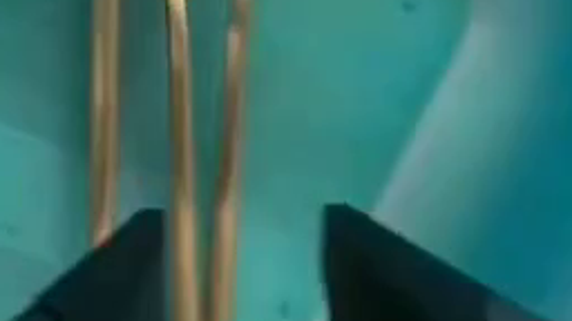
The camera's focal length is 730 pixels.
(1) what's the real distance pixel (329, 226) to pixel (313, 103)
Round it. Tell me briefly.
Solution: 8 cm
(2) depth from camera for pixel (233, 92)
Round it. Tell me briefly.
Solution: Close to 17 cm.
(3) Please tell me whether pixel (508, 304) or pixel (313, 103) is farther from the camera. Tell me briefly.
Solution: It would be pixel (313, 103).
(4) Along the viewing direction, how far away is pixel (106, 65)? Round it. Tell me briefly.
Solution: It's about 16 cm away.
(5) Quick one: pixel (329, 226) or pixel (41, 246), which is farther out from the camera? Tell me briefly.
Solution: I'd go with pixel (41, 246).
(6) Say how far pixel (106, 65) is from pixel (41, 246). Round it. Tell me briefly.
Solution: I'd say 5 cm.
(7) distance from camera to pixel (318, 125)? Round it. Tell me briefly.
Solution: Close to 18 cm.
